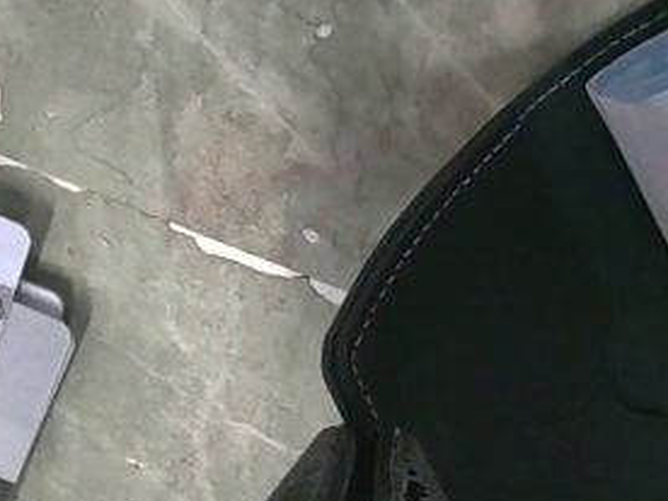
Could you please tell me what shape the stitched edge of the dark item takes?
The stitched edge follows a curved, rounded outline.
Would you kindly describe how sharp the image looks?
Somewhat soft and slightly blurry.
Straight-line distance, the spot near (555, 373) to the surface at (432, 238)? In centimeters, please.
3
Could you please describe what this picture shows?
A dark item with a stitched edge lies on a worn, cracked grey-green surface, with pale objects partly visible at the left and upper right and dark gripper tips at the bottom.
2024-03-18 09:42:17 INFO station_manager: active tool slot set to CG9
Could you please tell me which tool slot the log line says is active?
The log line gives the active tool slot as CG9.
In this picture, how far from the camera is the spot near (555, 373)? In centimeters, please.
18
